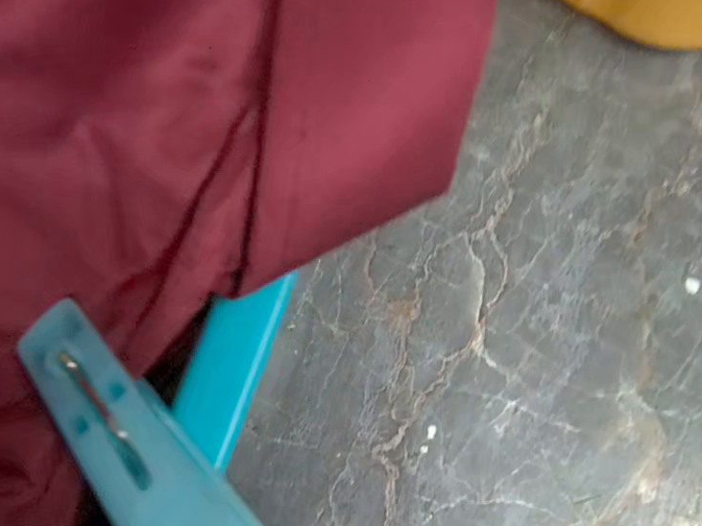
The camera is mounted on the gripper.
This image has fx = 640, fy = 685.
what's the gap in depth from the point at (223,76) to the point at (446,500) Answer: 0.086 meters.
The point at (28,153) further away than the point at (632,207)? Answer: No.
Say the depth of the point at (262,249). Answer: 0.118 meters.
